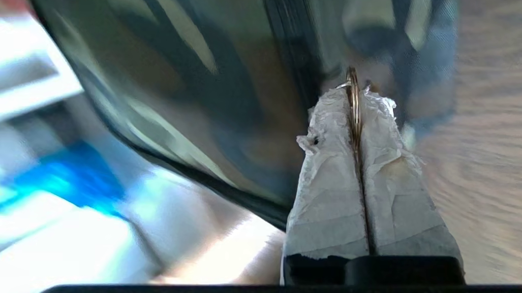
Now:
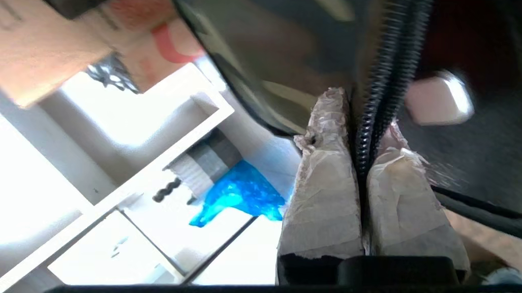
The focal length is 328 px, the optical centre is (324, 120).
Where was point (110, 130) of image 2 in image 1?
out of view
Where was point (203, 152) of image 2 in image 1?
[31, 124]
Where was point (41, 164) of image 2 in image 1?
out of view
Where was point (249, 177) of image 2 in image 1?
[86, 161]
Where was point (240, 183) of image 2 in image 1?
[71, 166]
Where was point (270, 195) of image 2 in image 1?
[107, 185]
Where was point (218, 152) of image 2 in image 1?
[52, 125]
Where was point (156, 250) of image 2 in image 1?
out of view
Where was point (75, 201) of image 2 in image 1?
out of view
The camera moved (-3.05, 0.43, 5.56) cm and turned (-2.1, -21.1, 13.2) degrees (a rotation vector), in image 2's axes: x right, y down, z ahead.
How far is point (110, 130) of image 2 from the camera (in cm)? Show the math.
In image 1: out of view, so can't triangulate
Depth by eye ≈ 88.5 cm
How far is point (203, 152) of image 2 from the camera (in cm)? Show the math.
In image 1: (31, 124)
Lens distortion: small
With the camera's turn undone = (31, 124) rotated by (2.1, 21.1, -13.2) degrees = (205, 153)
Disparity in x = 205 - 203 = 2 px, too small to triangulate
Depth by eye ≈ 172.1 cm
